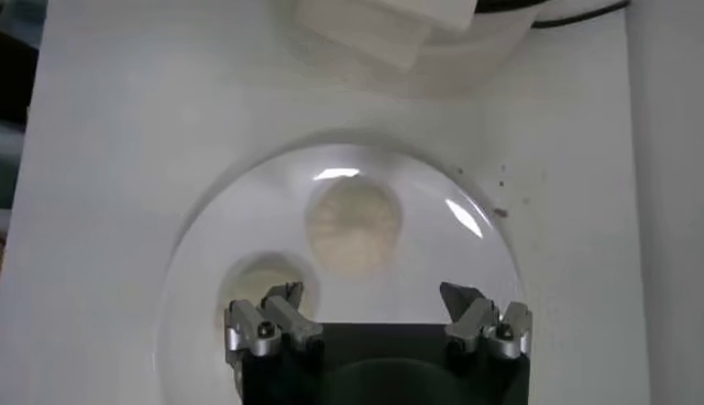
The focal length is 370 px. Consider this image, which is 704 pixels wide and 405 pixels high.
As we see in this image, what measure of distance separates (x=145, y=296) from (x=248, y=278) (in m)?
0.089

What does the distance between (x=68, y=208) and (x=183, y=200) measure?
97 mm

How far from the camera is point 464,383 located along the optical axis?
133 mm

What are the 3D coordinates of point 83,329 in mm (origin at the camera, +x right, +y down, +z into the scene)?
(-229, 103, 303)

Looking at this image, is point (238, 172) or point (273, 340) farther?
point (238, 172)

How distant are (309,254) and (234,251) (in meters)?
0.064

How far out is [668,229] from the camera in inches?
14.00

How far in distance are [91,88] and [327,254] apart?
265 millimetres

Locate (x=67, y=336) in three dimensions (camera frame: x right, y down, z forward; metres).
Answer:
(-0.240, 0.108, 0.301)

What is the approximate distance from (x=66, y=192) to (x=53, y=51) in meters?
0.133

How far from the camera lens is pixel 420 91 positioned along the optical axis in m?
0.362

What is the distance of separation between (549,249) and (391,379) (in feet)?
0.926

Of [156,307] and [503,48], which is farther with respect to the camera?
[503,48]

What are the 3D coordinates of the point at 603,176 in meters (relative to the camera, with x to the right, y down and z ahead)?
(0.251, -0.031, 0.368)

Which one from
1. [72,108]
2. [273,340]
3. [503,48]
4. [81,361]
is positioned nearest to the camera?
[273,340]

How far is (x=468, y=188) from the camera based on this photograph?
0.354 m

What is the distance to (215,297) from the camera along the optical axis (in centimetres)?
30.9

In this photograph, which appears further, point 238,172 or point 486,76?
point 486,76

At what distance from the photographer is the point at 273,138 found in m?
0.342

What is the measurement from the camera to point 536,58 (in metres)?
0.380

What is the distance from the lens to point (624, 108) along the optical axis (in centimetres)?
38.1

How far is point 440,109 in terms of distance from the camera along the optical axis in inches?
14.24

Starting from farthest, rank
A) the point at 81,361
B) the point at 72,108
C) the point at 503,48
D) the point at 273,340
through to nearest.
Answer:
1. the point at 503,48
2. the point at 72,108
3. the point at 81,361
4. the point at 273,340
